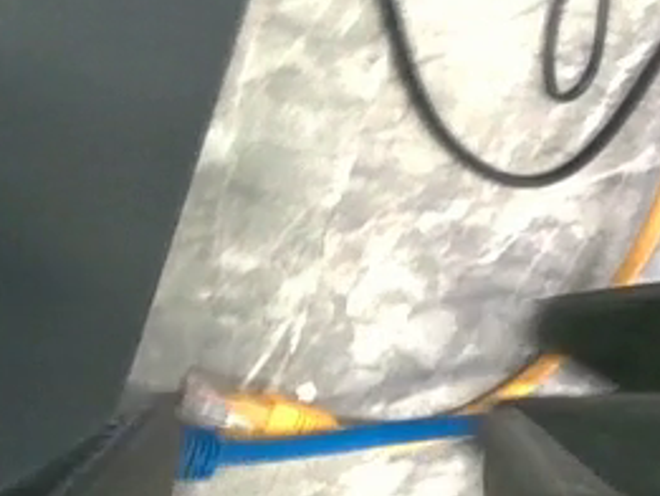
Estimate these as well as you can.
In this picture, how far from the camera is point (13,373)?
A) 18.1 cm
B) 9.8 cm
A)

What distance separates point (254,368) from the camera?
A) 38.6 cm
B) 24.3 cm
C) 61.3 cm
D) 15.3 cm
B)

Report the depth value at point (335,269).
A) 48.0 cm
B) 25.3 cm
B)

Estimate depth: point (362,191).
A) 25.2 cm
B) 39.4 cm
A)

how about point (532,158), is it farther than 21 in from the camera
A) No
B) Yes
A)

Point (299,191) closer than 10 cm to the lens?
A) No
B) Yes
A)

